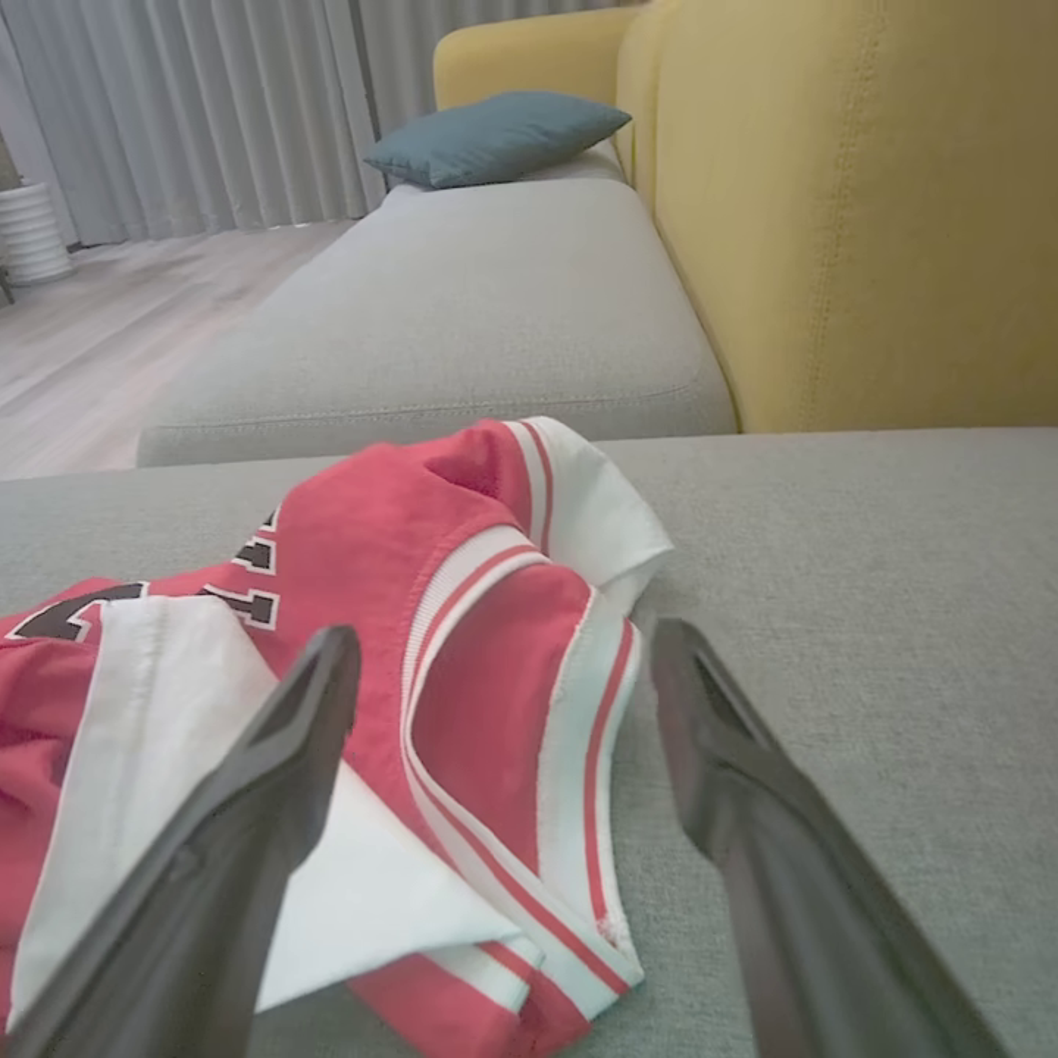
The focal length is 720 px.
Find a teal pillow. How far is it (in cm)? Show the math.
Position in the image: (516, 134)
Endpoints: (383, 172), (610, 106)
Size in the image = √((610 − 383)² + (172 − 106)²) = 236 px
Real size ≈ 52.2 cm
Depth = focal length × real size ÷ size in the image = 720 × 52.2 ÷ 236 = 159.3 cm
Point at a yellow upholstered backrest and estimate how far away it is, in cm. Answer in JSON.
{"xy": [967, 188], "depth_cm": 43.2}
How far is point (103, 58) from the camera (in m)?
3.198
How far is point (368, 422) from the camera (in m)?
0.623
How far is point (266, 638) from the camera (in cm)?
24.5
